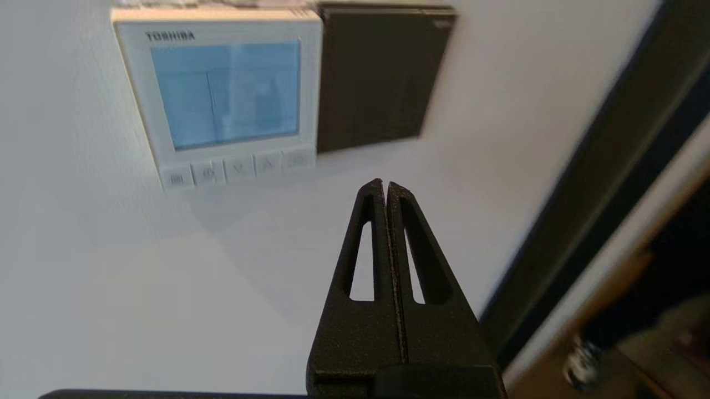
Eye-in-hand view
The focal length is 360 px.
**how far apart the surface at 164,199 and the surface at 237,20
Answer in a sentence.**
Going straight from the surface at 164,199 to the surface at 237,20 covers 0.115m.

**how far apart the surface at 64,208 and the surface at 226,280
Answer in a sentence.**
Going straight from the surface at 64,208 to the surface at 226,280 covers 0.118m.

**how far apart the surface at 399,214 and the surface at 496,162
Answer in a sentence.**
Going straight from the surface at 399,214 to the surface at 496,162 covers 0.262m.

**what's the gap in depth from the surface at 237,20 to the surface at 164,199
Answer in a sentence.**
The difference in camera distance, the surface at 164,199 minus the surface at 237,20, is 0.059m.

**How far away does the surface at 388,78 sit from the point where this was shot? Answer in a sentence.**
Measured from the camera, the surface at 388,78 is 0.213m away.

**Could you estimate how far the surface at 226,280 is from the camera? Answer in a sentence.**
The picture puts the surface at 226,280 at a depth of 0.278m.

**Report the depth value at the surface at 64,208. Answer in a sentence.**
The depth of the surface at 64,208 is 0.189m.

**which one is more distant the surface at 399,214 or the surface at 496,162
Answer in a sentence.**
Between the surface at 399,214 and the surface at 496,162, the more distant from the lens is the surface at 496,162.

